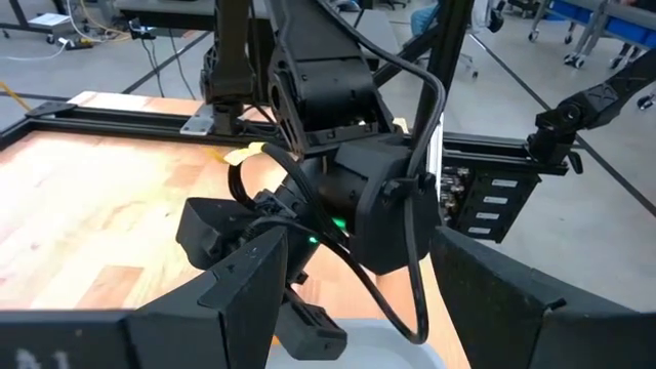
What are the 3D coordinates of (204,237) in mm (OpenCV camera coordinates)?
(-76, 30, 199)

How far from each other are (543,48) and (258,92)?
16.026 feet

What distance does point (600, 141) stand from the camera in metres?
2.453

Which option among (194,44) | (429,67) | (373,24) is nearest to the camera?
(429,67)

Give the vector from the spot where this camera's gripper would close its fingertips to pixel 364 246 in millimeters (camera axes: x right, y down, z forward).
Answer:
(8, 13, 72)

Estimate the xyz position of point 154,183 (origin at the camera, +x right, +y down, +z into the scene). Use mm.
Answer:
(-279, -7, 522)

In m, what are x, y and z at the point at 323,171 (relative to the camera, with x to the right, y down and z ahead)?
(-0.005, -0.011, 0.215)

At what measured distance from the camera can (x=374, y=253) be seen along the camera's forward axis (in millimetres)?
185

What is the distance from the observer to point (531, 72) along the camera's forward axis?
347.2cm

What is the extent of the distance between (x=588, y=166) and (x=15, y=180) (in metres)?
2.755

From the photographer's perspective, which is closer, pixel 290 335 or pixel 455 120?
pixel 290 335

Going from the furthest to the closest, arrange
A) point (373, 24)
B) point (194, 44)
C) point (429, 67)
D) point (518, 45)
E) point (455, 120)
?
1. point (518, 45)
2. point (194, 44)
3. point (455, 120)
4. point (373, 24)
5. point (429, 67)

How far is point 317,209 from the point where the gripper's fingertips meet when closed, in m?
0.101

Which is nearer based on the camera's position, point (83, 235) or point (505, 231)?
point (83, 235)

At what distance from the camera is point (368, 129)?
0.766 feet

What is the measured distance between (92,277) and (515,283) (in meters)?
0.455

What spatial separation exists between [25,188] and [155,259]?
273 mm

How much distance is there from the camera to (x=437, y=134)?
54.6cm

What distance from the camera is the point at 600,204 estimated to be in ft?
6.116

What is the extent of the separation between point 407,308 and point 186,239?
268 mm

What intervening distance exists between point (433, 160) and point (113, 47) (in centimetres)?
417.9

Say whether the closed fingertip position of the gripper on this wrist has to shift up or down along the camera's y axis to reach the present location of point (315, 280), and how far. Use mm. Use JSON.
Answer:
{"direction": "down", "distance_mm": 92}

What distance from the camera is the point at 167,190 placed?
51.4 cm

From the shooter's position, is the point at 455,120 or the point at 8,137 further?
the point at 455,120

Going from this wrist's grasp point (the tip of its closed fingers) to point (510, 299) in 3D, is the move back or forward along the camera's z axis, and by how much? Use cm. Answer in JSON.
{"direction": "back", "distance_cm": 4.3}

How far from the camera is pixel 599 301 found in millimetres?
61

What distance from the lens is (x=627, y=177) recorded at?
6.853 feet
